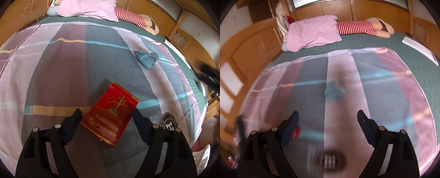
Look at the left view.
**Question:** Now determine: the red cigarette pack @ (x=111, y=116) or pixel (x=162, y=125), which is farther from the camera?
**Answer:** pixel (x=162, y=125)

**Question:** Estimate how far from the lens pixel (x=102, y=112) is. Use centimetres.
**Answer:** 10.7 cm

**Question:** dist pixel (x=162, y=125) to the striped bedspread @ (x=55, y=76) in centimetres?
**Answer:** 24.3 cm

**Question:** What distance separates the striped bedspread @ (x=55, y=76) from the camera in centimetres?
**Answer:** 13.6 cm

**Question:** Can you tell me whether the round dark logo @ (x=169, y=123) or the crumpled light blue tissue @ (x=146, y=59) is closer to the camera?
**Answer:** the round dark logo

